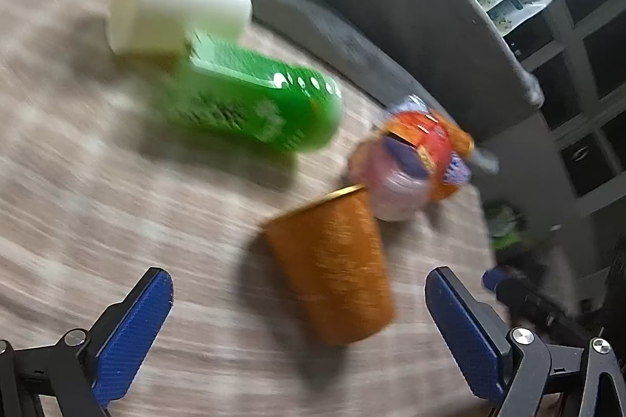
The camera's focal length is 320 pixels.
Would you mind estimating how wide the orange cup at x=325, y=243 is? Reply in plain English. 5.5 cm
how far away is the orange cup at x=325, y=243 from the camera in this shot
Reply in plain English. That's 15.8 cm.
